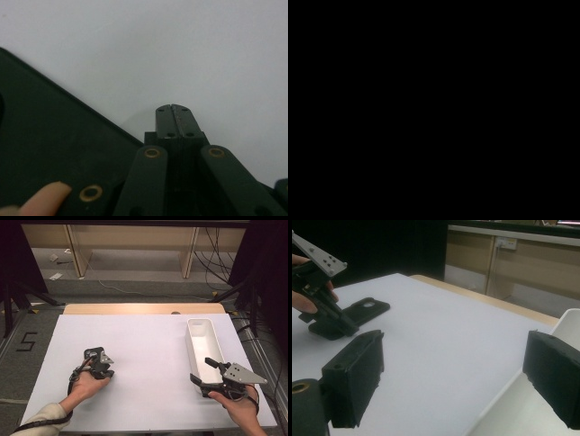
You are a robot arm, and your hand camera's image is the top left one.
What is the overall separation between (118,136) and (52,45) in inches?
3.35

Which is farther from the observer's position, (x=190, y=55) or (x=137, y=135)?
(x=190, y=55)

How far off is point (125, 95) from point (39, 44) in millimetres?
72

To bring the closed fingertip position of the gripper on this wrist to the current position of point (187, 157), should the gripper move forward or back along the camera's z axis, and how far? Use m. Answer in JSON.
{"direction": "back", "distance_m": 0.037}

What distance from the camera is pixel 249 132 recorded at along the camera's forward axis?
107mm

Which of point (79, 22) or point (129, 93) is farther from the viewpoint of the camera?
point (79, 22)

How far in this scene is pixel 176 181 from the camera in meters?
0.078

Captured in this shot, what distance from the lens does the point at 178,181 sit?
0.078 meters

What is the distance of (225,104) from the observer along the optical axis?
113mm

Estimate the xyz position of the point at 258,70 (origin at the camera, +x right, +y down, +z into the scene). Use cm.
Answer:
(7.2, -2.3, 11.8)

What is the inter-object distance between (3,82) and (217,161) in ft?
0.446

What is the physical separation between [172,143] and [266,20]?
117 millimetres

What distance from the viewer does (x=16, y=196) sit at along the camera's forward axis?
9.4cm

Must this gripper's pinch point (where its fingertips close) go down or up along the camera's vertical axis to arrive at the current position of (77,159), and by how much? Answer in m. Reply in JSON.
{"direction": "down", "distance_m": 0.017}

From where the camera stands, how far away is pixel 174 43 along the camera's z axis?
129mm

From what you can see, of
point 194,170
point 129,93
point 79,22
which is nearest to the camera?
point 194,170

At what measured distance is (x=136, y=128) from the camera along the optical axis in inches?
4.22

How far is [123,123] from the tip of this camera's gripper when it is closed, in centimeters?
2.9

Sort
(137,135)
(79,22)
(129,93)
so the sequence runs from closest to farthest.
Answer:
(137,135) < (129,93) < (79,22)

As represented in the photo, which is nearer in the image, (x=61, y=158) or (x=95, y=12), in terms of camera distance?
(x=61, y=158)

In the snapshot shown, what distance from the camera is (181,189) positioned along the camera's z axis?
0.258ft

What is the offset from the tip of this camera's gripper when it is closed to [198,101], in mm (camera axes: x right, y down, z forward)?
(16, -12, 3)

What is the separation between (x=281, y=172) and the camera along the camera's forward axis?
9.9 cm

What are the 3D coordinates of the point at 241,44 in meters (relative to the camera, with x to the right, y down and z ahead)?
(0.064, -0.042, 0.125)

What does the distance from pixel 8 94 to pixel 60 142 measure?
1.93 inches

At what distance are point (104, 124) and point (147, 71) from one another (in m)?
0.043

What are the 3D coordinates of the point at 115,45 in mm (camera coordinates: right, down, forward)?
(-19, -42, 133)
